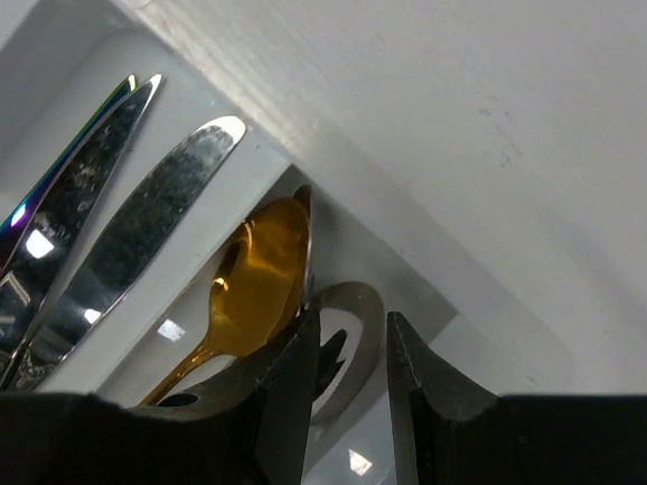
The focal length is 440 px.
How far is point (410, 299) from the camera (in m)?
0.187
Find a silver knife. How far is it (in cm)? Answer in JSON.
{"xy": [136, 234], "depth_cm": 16.6}
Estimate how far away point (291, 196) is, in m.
0.170
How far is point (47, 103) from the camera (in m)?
0.150
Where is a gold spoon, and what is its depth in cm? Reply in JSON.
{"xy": [258, 286], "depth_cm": 16.5}
